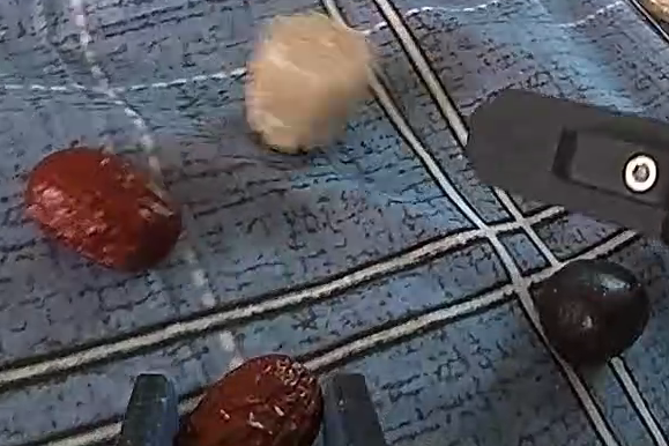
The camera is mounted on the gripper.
### Would a coin placed midway between the dark plum and the red date be on the right of the red date in the photo? Answer in JSON.
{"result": "yes"}

### Suppose the dark plum and the pale fuzzy ball swapped spots. In the image, which side of the pale fuzzy ball would the dark plum then be on: right or left? Answer in JSON.
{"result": "left"}

### Treating the image as a 2D array with row 0 at the bottom, is the red date in a higher-numbered row than the pale fuzzy ball? Answer in JSON.
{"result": "no"}

